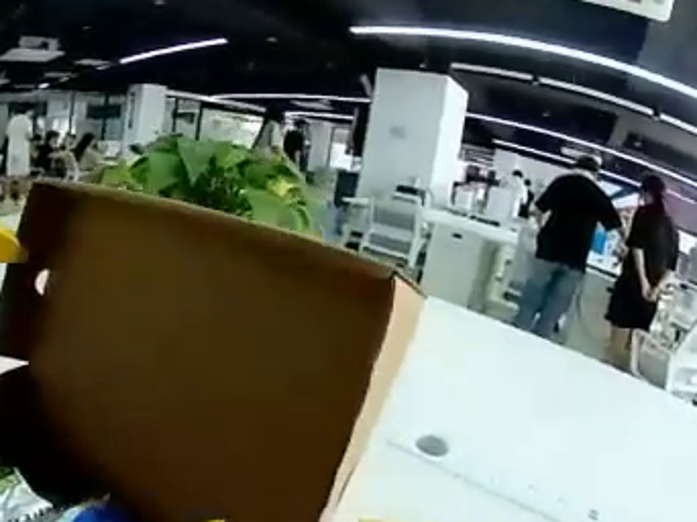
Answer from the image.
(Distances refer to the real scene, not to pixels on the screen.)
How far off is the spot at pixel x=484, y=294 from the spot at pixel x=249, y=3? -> about 3.62 m
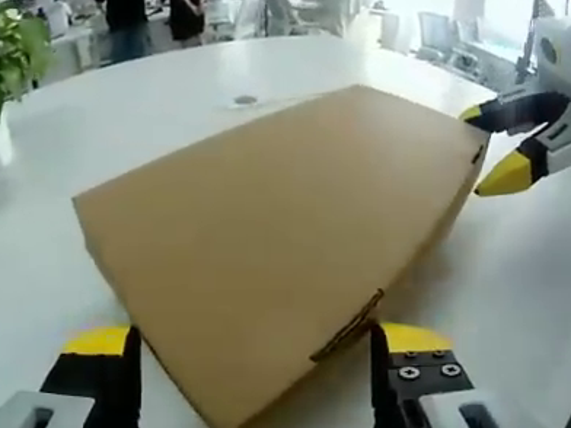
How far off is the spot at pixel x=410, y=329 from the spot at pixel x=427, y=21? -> about 3.09 m
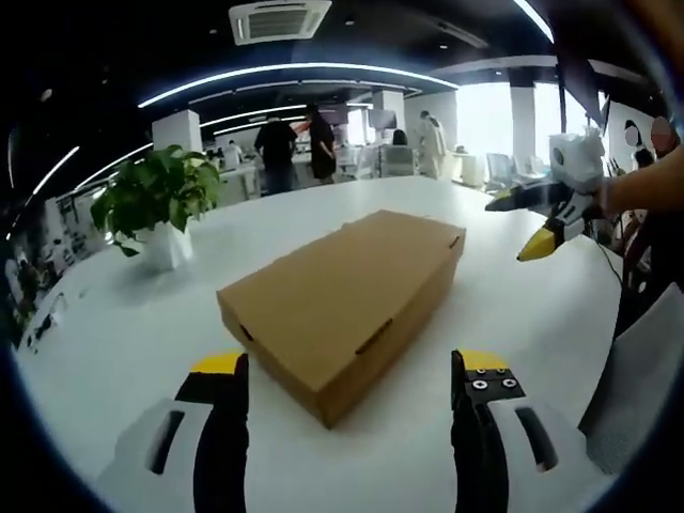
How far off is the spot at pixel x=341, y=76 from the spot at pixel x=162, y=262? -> about 5.62 m
